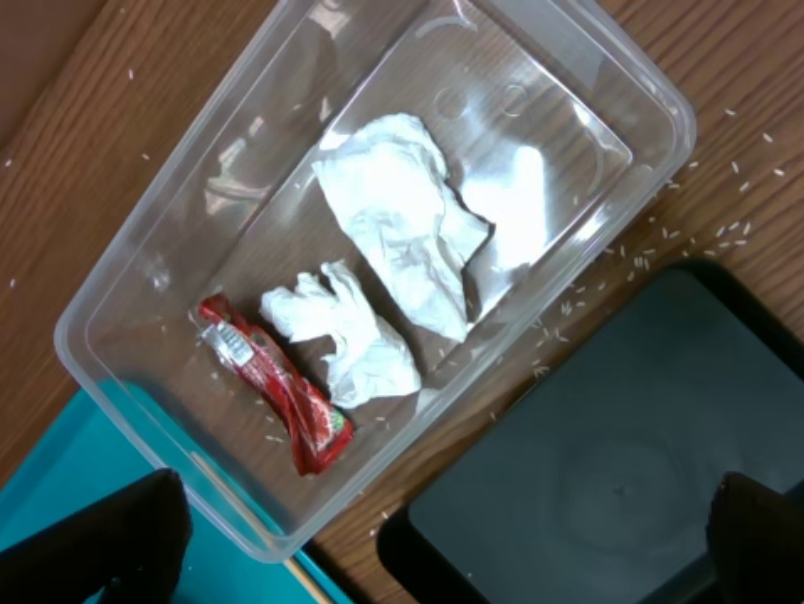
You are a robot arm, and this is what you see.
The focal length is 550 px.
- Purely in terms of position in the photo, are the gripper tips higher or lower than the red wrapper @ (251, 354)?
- lower
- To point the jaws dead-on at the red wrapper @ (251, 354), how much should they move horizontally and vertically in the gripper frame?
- left 132 mm and down 114 mm
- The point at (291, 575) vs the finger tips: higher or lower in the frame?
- lower
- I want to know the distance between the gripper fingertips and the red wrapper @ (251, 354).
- 301 mm
